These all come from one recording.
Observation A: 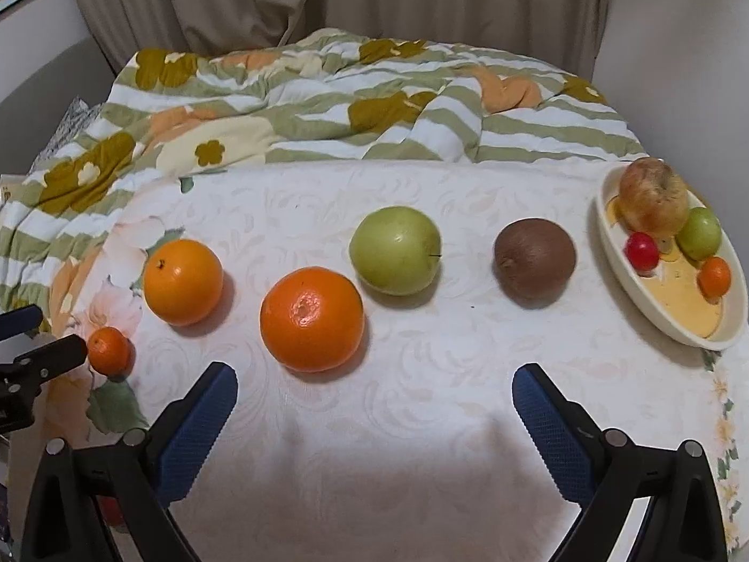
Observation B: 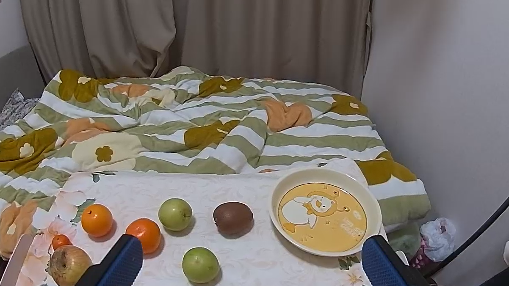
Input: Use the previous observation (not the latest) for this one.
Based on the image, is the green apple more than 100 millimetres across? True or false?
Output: False
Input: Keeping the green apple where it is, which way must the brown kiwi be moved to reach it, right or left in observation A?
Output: Left
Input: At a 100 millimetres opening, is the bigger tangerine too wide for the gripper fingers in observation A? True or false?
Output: False
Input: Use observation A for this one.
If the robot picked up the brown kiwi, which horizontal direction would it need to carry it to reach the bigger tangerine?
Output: Left
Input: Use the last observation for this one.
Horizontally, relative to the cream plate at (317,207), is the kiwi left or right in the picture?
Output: Left
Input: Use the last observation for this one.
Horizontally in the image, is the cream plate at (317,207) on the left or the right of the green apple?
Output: Right
